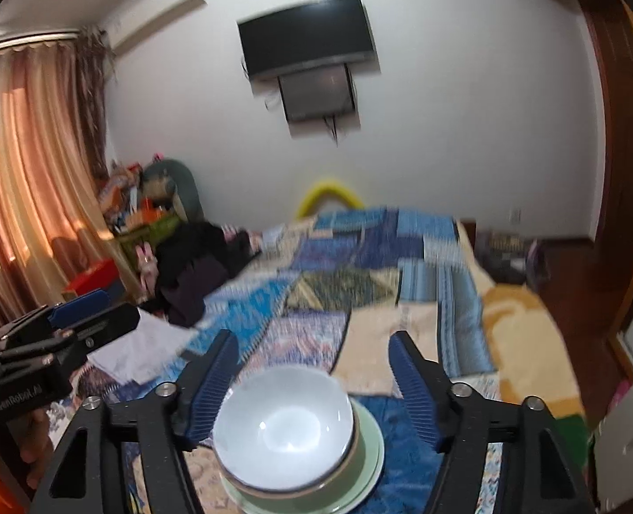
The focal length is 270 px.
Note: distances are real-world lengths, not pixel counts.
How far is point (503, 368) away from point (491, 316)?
0.343 feet

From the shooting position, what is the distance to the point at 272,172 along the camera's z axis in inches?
64.18

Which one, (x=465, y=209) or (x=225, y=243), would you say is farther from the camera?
(x=465, y=209)

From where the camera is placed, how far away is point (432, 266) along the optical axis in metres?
0.62

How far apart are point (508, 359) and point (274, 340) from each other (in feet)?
1.37

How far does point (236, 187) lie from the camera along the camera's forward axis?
1.71 m

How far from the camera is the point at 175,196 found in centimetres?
161.3

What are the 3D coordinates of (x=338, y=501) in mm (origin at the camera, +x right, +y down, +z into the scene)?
(23, 239, 187)

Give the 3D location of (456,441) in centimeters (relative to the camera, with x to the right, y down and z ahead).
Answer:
(3.9, 5.0, 5.5)

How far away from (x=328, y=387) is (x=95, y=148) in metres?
2.31

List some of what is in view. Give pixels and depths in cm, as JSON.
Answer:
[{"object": "pale green round plate", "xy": [365, 474], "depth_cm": 20.8}, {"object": "brown-rimmed bowl", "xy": [295, 488], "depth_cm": 16.9}, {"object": "patchwork bedspread", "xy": [319, 293], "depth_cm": 58.9}]

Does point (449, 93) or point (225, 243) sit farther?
point (449, 93)

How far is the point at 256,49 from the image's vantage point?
120.2cm

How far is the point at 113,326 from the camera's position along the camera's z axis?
12.8cm

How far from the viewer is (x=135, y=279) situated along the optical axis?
5.123ft

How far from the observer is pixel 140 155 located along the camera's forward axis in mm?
1688

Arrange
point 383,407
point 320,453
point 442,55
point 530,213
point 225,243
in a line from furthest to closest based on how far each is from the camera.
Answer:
point 530,213 → point 442,55 → point 225,243 → point 383,407 → point 320,453

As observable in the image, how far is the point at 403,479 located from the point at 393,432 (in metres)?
0.07
